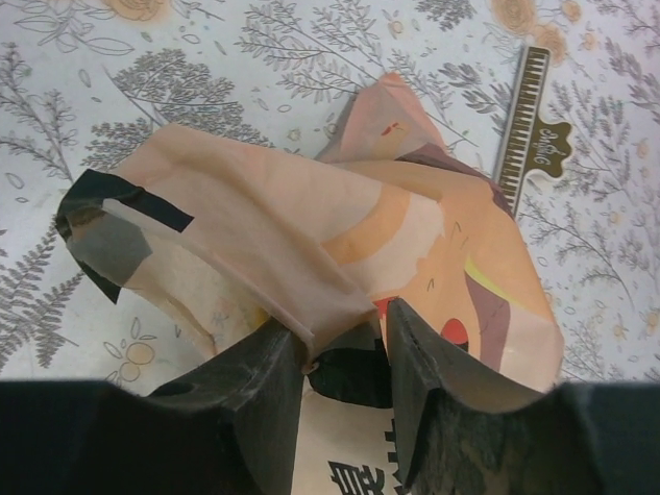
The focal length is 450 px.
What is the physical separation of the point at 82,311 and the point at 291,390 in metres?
0.16

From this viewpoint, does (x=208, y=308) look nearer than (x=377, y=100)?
Yes

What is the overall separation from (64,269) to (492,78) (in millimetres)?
287

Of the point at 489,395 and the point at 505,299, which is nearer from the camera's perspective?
the point at 489,395

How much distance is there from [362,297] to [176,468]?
0.271ft

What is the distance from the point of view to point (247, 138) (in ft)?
0.82

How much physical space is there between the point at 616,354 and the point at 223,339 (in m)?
0.34

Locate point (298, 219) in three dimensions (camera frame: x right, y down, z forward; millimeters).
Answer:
(-9, -8, 137)

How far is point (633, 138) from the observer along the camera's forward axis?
1.171 feet

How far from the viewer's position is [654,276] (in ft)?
1.18

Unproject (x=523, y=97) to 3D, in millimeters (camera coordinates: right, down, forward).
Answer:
(135, -105, 309)

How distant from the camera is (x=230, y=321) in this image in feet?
0.41

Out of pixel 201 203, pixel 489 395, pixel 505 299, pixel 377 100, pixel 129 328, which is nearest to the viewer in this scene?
pixel 489 395

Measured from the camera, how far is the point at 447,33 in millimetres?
299

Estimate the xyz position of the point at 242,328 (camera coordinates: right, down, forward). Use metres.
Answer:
(-0.024, 0.022, 0.123)

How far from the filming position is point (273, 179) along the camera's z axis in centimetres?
13.5

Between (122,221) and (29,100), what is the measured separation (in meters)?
0.15

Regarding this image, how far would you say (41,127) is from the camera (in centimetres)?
21.9

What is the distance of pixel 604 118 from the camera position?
346 mm

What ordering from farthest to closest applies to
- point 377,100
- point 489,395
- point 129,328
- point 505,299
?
point 377,100 → point 129,328 → point 505,299 → point 489,395

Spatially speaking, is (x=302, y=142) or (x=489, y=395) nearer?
(x=489, y=395)

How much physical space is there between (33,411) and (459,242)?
17.3cm

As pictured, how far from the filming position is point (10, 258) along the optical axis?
0.697ft
